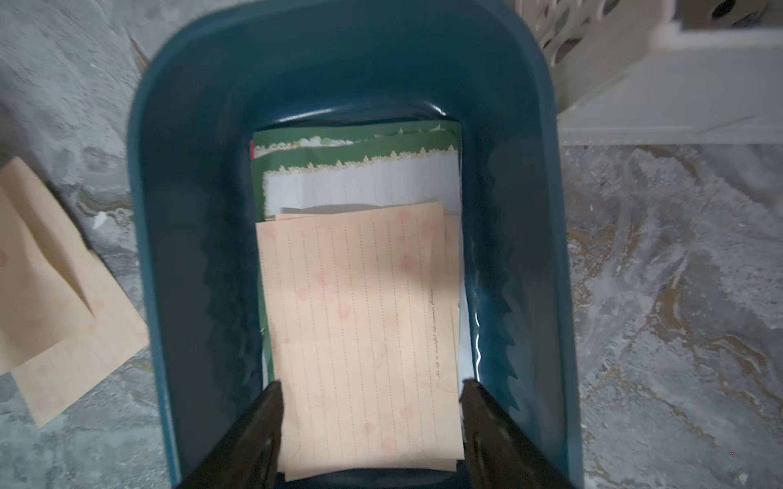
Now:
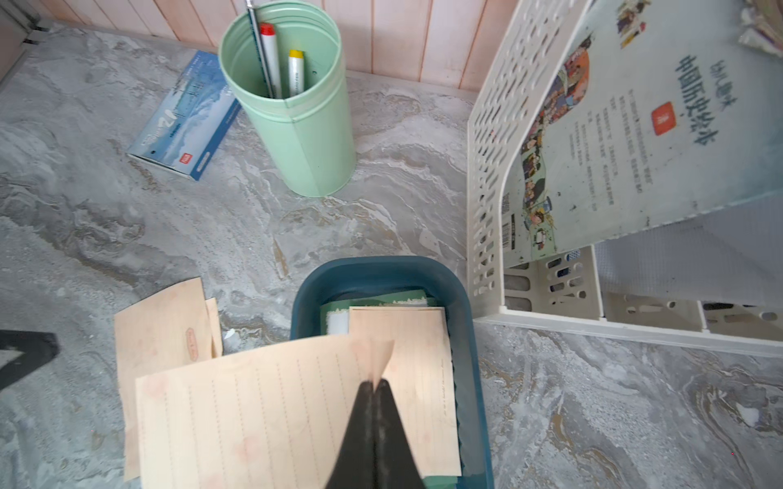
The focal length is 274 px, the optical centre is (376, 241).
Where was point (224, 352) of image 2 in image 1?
[94, 249]
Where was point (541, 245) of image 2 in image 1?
out of view
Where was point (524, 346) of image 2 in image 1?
[622, 179]
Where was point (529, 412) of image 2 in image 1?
[620, 289]
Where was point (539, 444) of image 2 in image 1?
[631, 336]
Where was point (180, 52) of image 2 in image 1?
out of view
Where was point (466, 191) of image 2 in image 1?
out of view
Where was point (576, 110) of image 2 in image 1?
out of view
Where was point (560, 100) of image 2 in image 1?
out of view
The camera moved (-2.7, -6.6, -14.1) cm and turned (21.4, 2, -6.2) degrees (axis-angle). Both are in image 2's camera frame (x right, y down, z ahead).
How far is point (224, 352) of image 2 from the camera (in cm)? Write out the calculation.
Match in image 1: (94, 249)
Lens distortion: small
With the camera's turn undone = (94, 249) rotated by (-21.4, -2, 6.2) degrees = (49, 324)
Disparity in x = 49 - 224 = -175 px
Pixels from centre = 49 - 376 = -327 px
Depth = (focal length * move right - pixels from centre * move ahead) / disparity = (274 * (-2.7) - (-327) * (-14.1)) / (-175) = (-739.8 - 4610.7) / (-175) = -5350.5 / (-175) = 30.6 cm
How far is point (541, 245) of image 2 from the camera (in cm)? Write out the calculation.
Match in image 1: out of view, so can't triangulate
Depth ~ 25.0 cm
